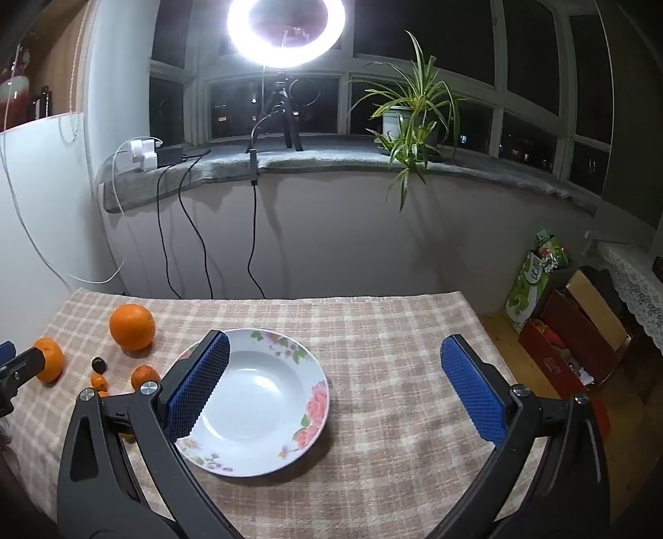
Depth comparison of the spot at pixel 139,208 and the spot at pixel 460,347: the farther is the spot at pixel 139,208.
The range from the camera to the spot at pixel 206,252 is 533 millimeters.
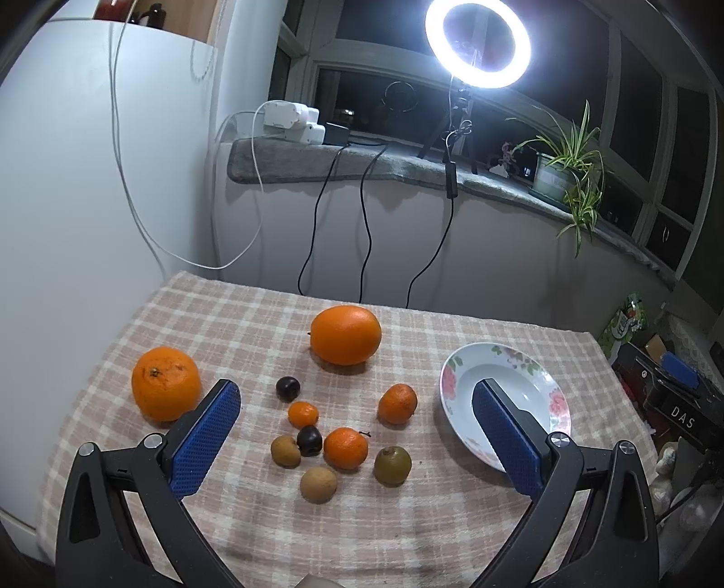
Depth comparison of the spot at pixel 534,202 and the spot at pixel 316,300: the farther is the spot at pixel 534,202.
The range from the camera to the spot at pixel 188,171 is 377 millimeters.
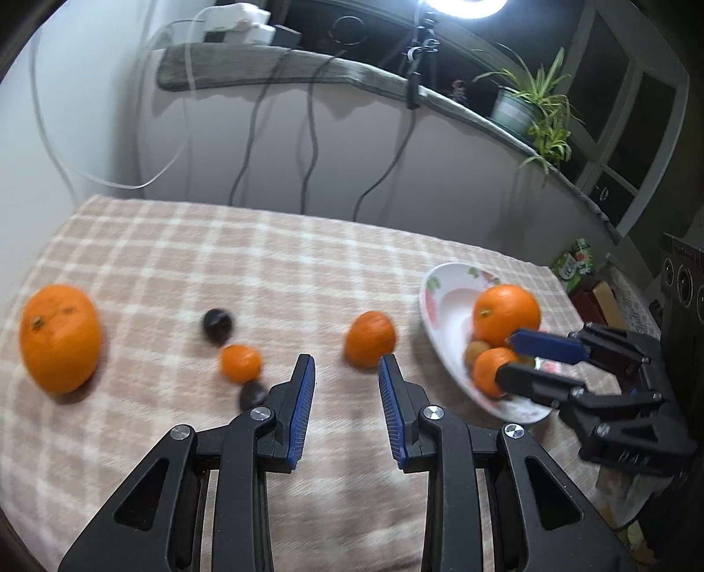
Depth comparison of the spot at pixel 166,127 and the spot at pixel 137,397: the farther is the spot at pixel 166,127.
The range from the camera to the spot at pixel 552,384 is 103 millimeters.
